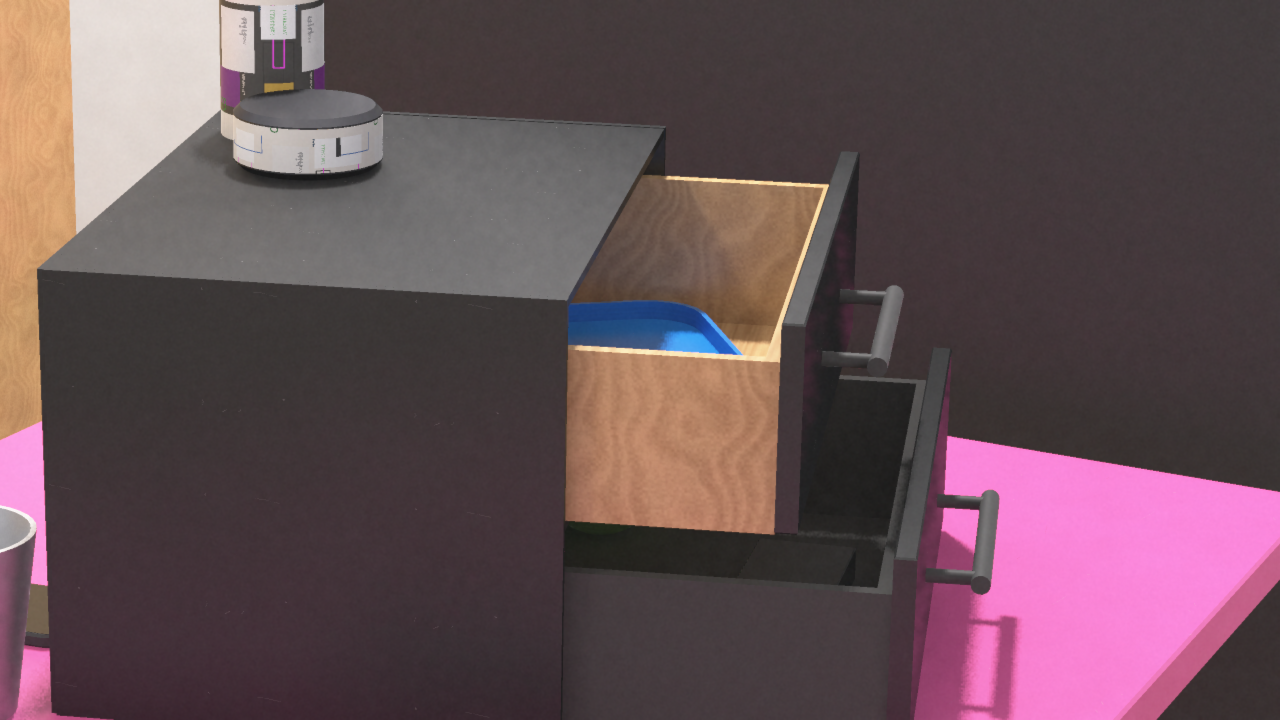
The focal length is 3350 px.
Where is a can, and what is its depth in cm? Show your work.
Location: (308, 134)
Endpoints: (233, 134), (382, 134)
Apparent size = 382 - 233 = 149 px
Actual size ≈ 8.4 cm
Depth = focal length * actual size / apparent size = 3350 * 8.4 / 149 = 188.9 cm
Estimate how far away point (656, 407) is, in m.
1.68
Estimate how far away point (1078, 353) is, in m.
2.28
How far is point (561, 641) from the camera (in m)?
1.71
